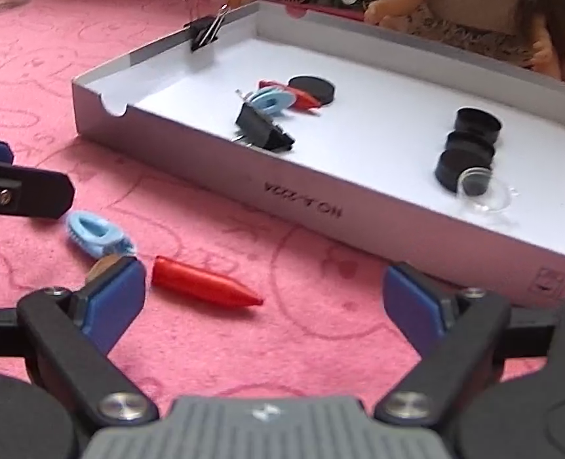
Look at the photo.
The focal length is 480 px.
Prompt: Is point (346, 12) further away from the camera than point (400, 261)? True or false?
Response: true

Prompt: closer one? point (169, 258) / point (24, 438)
Response: point (24, 438)

Prompt: Give me the range from the camera to point (551, 290). I need it in millimeters.
Response: 188 millimetres

Prompt: What's the depth to point (269, 176) (millimeters)?
Response: 221 millimetres

Prompt: Depth reading at point (510, 254) (millimeters)?
Response: 187 millimetres

